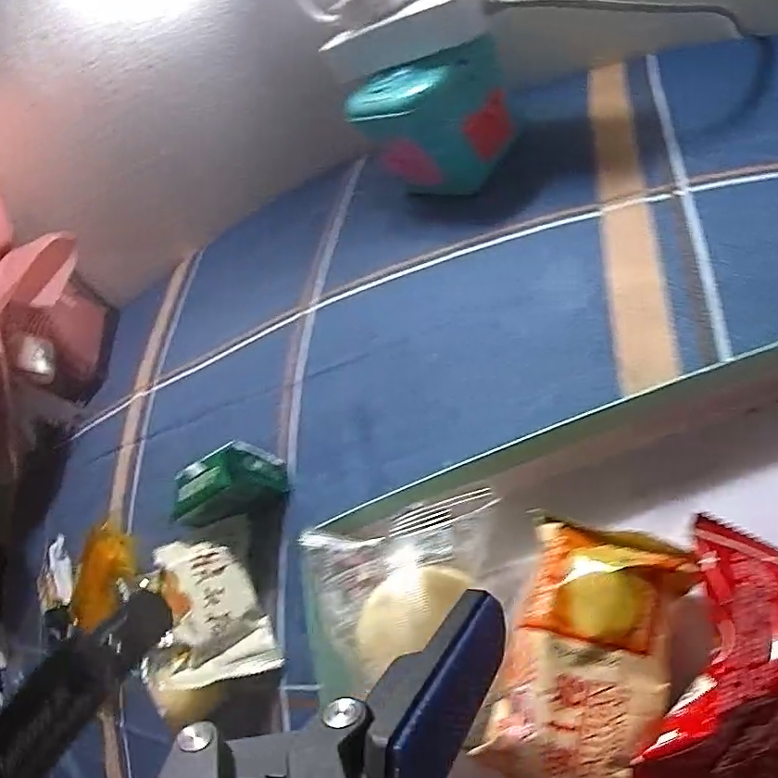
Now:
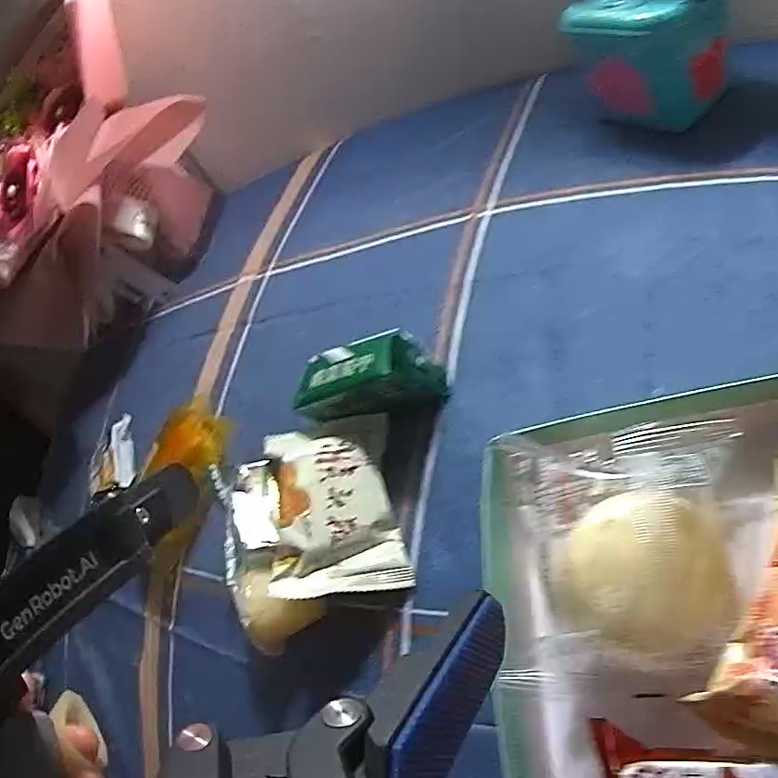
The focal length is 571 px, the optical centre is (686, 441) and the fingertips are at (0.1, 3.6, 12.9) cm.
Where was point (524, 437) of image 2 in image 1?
[322, 531]
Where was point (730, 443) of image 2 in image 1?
[489, 511]
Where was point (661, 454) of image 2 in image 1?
[427, 531]
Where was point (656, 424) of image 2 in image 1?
[425, 502]
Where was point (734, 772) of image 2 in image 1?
out of view
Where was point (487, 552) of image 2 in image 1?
[310, 636]
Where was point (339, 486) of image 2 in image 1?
[213, 585]
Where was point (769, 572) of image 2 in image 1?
[518, 634]
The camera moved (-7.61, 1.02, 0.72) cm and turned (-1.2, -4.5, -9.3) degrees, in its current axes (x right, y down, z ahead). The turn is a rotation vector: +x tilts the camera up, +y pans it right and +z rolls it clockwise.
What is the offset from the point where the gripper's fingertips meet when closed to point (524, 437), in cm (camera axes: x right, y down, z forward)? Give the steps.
In image 1: (322, 531)
Lens distortion: too large to triangulate
Estimated depth ~ 20.6 cm
Right of the camera ~ -6.0 cm
Down from the camera ~ -0.1 cm
Offset = (right, down, depth) - fingertips = (-6.0, -0.1, 20.6) - (0.1, 3.6, 12.9) = (-6.1, -3.7, 7.7) cm
Between the fingers? no
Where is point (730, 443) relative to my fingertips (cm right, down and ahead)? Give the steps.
In image 1: (489, 511)
Lens distortion: small
Corrected for the turn = (489, 511) rotated by (1.2, 4.5, 9.3) degrees = (531, 469)
Parallax in x = 531 - 730 = -199 px
Pixels from centre = 531 - 686 = -155 px
Depth = (focal length * move right - pixels from centre * move ahead) / parallax = (571 * (-7.61) - (-155) * 0.72) / (-199) = (-4345.31 - (-111.6)) / (-199) = -4233.71 / (-199) = 21.3 cm
Right of the camera = (x - centre x) * depth / focal length = (730 - 686) * 21.3 / 571 = 1.6 cm
Down from the camera = (y - centre y) * depth / focal length = (443 - 441) * 21.3 / 571 = 0.1 cm
Offset = (right, down, depth) - fingertips = (1.6, 0.1, 21.3) - (0.1, 3.6, 12.9) = (1.5, -3.5, 8.4) cm
Between the fingers? no
